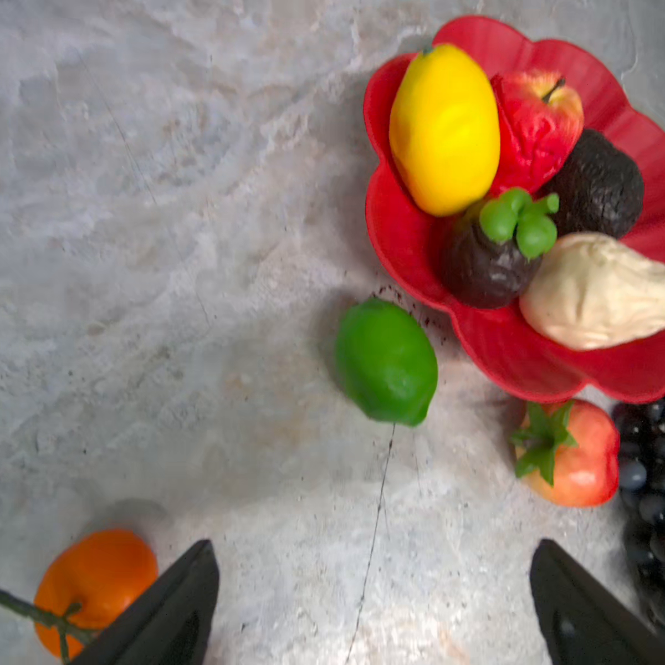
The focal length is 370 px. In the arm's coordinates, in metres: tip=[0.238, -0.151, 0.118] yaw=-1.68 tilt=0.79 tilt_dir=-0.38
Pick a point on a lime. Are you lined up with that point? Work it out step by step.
Lime: pixel (387, 358)
Where the gripper would land if lowered vertically: (315, 507)
Offset right in the image ≈ 0.026 m
Offset up in the image ≈ 0.066 m
Image right, in the arm's axes = (cos(yaw), sin(yaw)) = (cos(-1.68), sin(-1.68)) = (-0.109, -0.994)
Image up, in the arm's axes = (-sin(yaw), cos(yaw)) = (0.994, -0.109)
Move = offset right × image right + offset up × image up = 0.026 × (-0.109, -0.994) + 0.066 × (0.994, -0.109) = (0.063, -0.033) m
Goal = tip + move = (0.238, -0.151) + (0.063, -0.033) = (0.301, -0.184) m
Distance to move = √(0.063² + (-0.033)²) = 0.071 m
Lined up (within 0.02 m)? 0.071 ≥ 0.02, so no
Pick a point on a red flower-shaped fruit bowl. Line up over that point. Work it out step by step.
Red flower-shaped fruit bowl: pixel (534, 368)
Where the gripper would land if lowered vertically: (315, 507)
Offset right in the image ≈ 0.119 m
Offset up in the image ≈ 0.069 m
Image right, in the arm's axes = (cos(yaw), sin(yaw)) = (cos(-1.68), sin(-1.68)) = (-0.109, -0.994)
Image up, in the arm's axes = (-sin(yaw), cos(yaw)) = (0.994, -0.109)
Move = offset right × image right + offset up × image up = 0.119 × (-0.109, -0.994) + 0.069 × (0.994, -0.109) = (0.056, -0.126) m
Goal = tip + move = (0.238, -0.151) + (0.056, -0.126) = (0.294, -0.277) m
Distance to move = √(0.056² + (-0.126)²) = 0.138 m
Already lined up (within 0.02 m)? 0.138 ≥ 0.02, so no
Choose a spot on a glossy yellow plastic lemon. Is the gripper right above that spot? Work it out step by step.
Glossy yellow plastic lemon: pixel (445, 116)
Where the gripper would land if lowered vertically: (315, 507)
Offset right in the image ≈ 0.051 m
Offset up in the image ≈ 0.180 m
Image right, in the arm's axes = (cos(yaw), sin(yaw)) = (cos(-1.68), sin(-1.68)) = (-0.109, -0.994)
Image up, in the arm's axes = (-sin(yaw), cos(yaw)) = (0.994, -0.109)
Move = offset right × image right + offset up × image up = 0.051 × (-0.109, -0.994) + 0.180 × (0.994, -0.109) = (0.173, -0.070) m
Goal = tip + move = (0.238, -0.151) + (0.173, -0.070) = (0.411, -0.221) m
Distance to move = √(0.173² + (-0.070)²) = 0.187 m
Lined up (within 0.02 m)? 0.187 ≥ 0.02, so no
